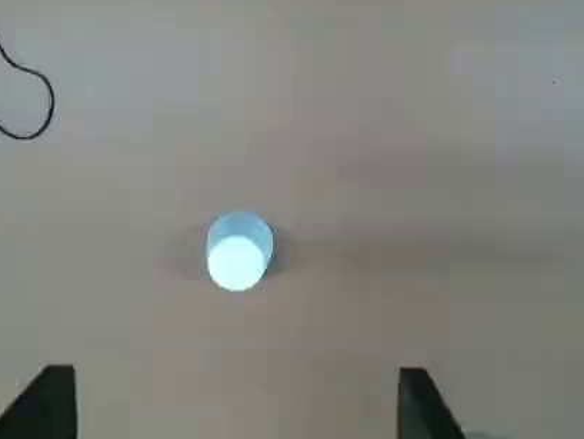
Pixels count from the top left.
To center on the blue IKEA cup, the arm must translate left.
